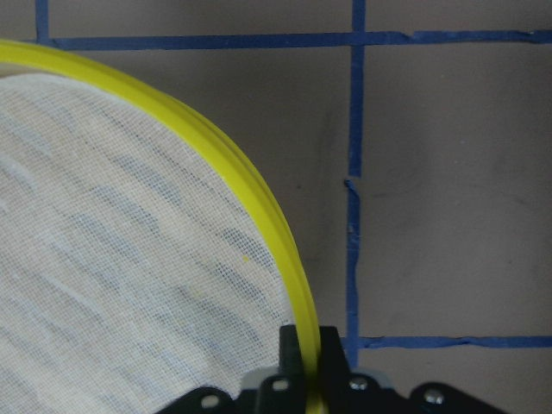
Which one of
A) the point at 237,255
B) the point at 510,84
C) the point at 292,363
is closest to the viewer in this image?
the point at 292,363

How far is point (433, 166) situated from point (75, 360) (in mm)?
268

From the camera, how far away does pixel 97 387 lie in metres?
0.175

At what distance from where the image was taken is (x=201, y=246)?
166mm

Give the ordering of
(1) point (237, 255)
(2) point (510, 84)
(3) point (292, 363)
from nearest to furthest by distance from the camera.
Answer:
1. (3) point (292, 363)
2. (1) point (237, 255)
3. (2) point (510, 84)

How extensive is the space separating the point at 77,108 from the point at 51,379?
0.383 ft

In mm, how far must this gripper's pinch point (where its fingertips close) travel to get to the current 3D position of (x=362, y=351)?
186

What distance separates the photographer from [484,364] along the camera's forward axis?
1.069 ft

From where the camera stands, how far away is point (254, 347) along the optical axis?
16.3 centimetres

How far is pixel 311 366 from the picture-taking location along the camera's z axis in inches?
5.27

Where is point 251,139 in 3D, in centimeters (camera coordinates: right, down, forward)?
(-2.0, -5.3, 31.1)

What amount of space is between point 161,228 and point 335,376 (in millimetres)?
92

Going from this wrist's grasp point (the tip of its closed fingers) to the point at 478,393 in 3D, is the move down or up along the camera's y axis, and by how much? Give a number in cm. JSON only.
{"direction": "down", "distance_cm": 9.6}

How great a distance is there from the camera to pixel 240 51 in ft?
1.000

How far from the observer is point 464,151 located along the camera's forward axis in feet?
1.013

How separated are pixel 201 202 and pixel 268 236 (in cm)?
4.8

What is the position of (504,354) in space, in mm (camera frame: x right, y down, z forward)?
(184, 120, 325)

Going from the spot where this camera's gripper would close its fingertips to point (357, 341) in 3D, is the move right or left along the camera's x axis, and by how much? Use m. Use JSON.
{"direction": "right", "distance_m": 0.053}

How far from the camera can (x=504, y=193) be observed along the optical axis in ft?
1.022

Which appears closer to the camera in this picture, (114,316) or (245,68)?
(114,316)

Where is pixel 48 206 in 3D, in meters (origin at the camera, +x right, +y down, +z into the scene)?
(-0.096, 0.000, 0.169)

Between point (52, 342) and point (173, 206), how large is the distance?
8.2 cm

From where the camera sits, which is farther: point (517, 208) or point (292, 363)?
point (517, 208)

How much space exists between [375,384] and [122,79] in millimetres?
115

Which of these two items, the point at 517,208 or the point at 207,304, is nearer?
the point at 207,304

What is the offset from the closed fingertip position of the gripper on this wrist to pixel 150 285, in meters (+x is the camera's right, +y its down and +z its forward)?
(-0.066, -0.024, 0.011)

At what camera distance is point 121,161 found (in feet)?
0.543
